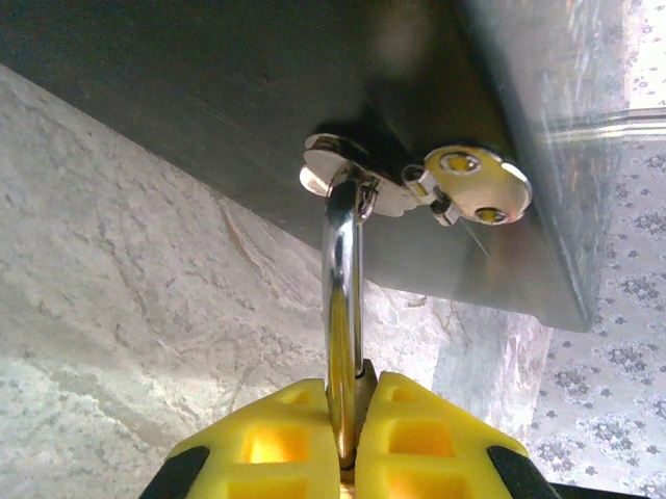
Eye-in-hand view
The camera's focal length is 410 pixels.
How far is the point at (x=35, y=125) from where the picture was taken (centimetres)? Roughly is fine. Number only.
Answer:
8
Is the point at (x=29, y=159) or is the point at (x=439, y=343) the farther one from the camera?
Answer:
point at (x=439, y=343)
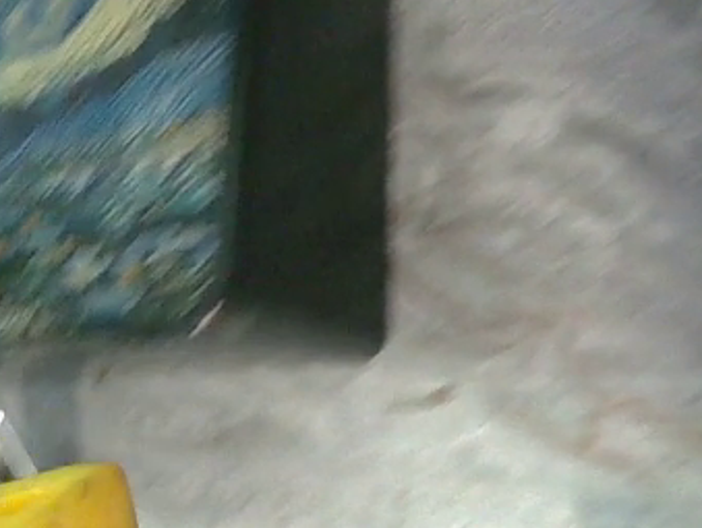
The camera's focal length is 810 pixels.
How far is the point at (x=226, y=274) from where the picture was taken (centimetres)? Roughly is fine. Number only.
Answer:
19
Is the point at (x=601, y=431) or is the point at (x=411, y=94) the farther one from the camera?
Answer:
point at (x=411, y=94)
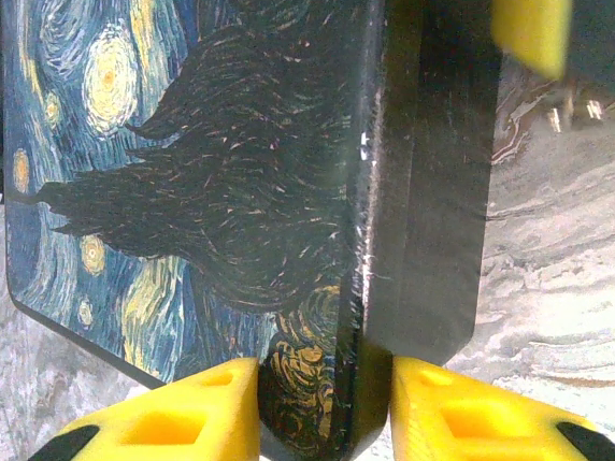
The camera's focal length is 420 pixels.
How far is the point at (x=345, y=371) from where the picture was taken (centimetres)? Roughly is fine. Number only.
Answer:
7
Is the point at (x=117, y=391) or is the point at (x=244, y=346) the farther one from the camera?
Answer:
point at (x=117, y=391)
